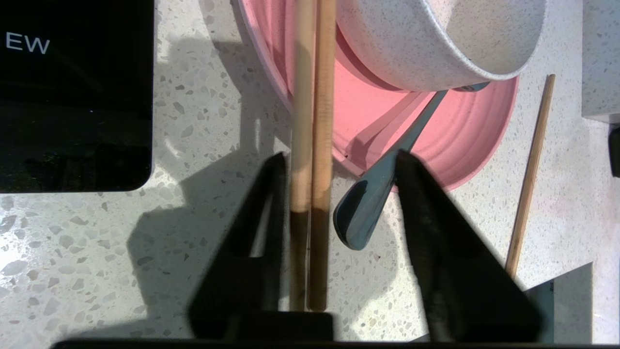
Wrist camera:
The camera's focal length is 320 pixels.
How far from the camera would you say the pink plate at (465, 145) is? No need to be exact. Write numbers in words.

nineteen centimetres

Tell me how far into the scene the black appliance at (72, 96) sits, measured from the camera. No need to be exact. Write numbers in words.

ten centimetres

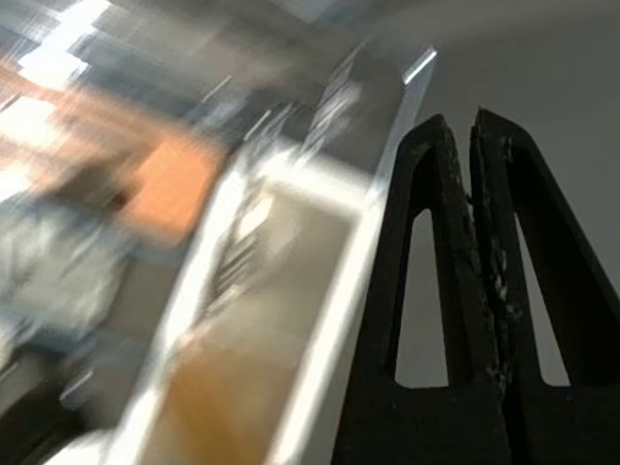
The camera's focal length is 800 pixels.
How far from the camera would you say the point at (221, 331) is? No need to be exact. Write numbers in words.

thirty-four centimetres

Tell me how far into the scene the point at (268, 392) sits, measured from the camera. No need to be exact. Write numbers in words.

thirty-five centimetres

